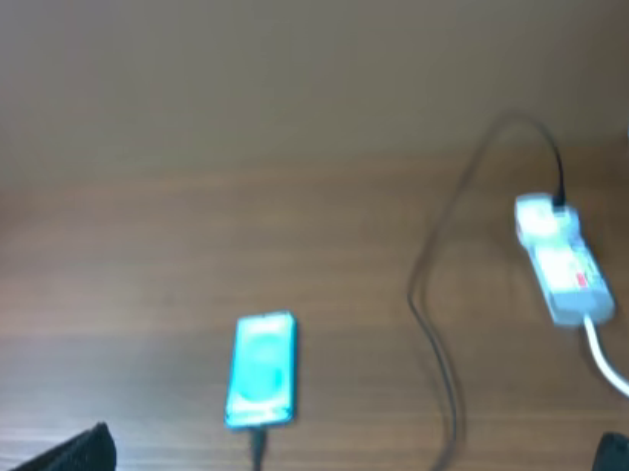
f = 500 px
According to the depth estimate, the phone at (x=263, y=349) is 0.560m from the camera.
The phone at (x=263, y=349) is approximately 0.071m in width.
